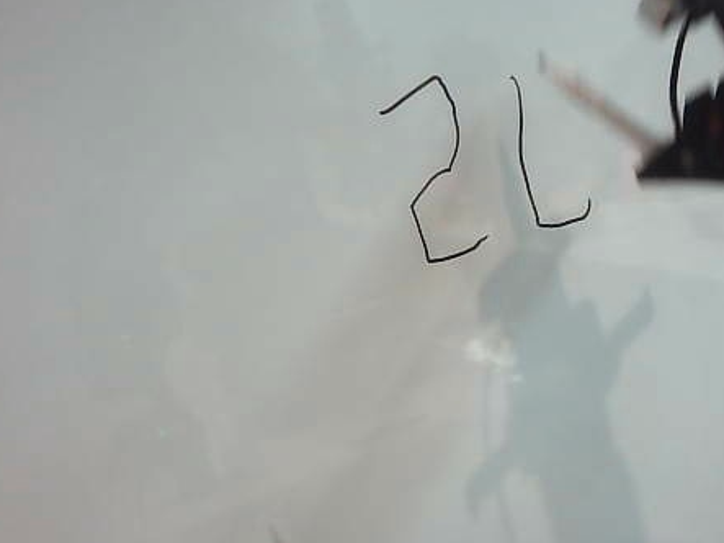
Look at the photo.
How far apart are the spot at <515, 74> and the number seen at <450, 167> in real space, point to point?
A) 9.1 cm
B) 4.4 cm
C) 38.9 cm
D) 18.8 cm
A) 9.1 cm
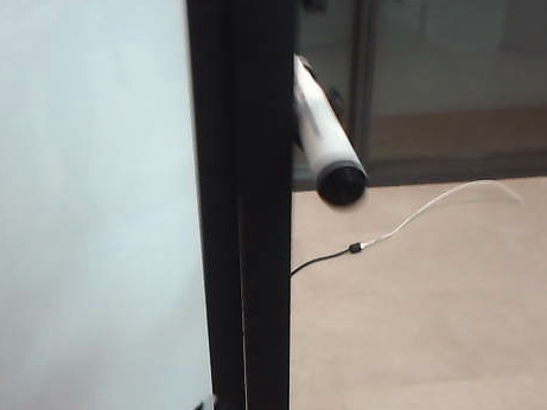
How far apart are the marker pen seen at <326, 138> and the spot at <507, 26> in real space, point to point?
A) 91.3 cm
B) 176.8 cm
B) 176.8 cm
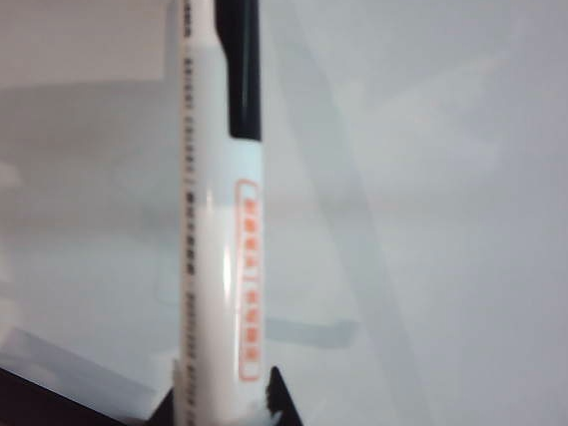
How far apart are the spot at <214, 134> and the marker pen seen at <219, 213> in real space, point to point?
1.5 cm
